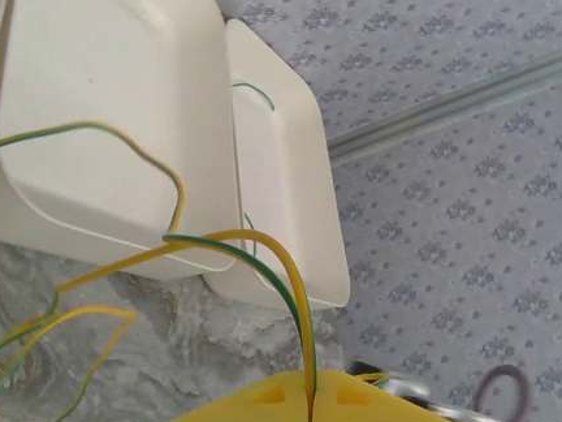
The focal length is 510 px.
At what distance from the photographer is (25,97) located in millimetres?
433

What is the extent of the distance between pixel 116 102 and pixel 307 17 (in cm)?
29.8

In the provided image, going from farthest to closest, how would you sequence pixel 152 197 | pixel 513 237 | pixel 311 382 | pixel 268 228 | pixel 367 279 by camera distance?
pixel 367 279 > pixel 513 237 > pixel 268 228 > pixel 152 197 > pixel 311 382

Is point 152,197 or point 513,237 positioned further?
point 513,237

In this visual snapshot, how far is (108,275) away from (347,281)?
0.359 m

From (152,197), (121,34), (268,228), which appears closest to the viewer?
(152,197)

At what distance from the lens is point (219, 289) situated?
22.12 inches

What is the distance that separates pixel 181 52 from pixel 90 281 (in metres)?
0.326

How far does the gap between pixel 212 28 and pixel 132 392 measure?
422mm

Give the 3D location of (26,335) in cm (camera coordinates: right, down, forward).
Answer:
(-18.5, 9.1, 37.7)

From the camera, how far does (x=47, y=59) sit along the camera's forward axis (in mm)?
466

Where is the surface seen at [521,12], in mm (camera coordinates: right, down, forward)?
(346, -286, 717)

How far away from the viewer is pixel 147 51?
1.965ft

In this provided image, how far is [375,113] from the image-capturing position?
36.35 inches

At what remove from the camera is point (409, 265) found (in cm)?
87.3

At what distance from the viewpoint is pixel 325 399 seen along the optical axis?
3.09 inches

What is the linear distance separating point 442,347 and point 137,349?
527mm

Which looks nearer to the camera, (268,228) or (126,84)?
(126,84)

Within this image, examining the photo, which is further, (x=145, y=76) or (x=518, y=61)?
(x=518, y=61)

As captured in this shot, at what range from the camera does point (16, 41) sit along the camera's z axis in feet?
1.447

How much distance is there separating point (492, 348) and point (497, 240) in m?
0.170

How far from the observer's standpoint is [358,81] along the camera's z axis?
0.829 m

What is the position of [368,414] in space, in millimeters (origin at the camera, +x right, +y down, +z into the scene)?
(13, 29, 73)
